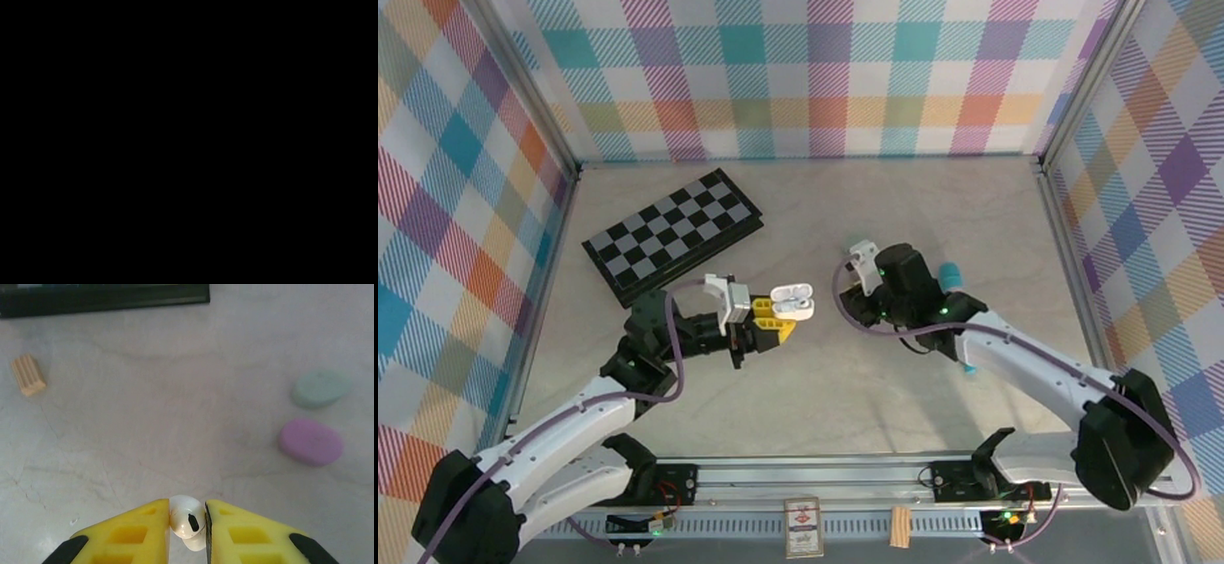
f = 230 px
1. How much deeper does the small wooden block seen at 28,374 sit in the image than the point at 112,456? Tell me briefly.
I'd say 1.8 inches.
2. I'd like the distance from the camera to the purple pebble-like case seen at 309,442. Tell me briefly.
9.1 inches from the camera.
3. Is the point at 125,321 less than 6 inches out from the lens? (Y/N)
N.
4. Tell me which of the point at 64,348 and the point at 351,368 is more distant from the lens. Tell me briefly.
I think the point at 64,348.
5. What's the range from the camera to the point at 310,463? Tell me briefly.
It's 9.3 inches away.
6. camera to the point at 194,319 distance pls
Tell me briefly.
The depth is 13.7 inches.
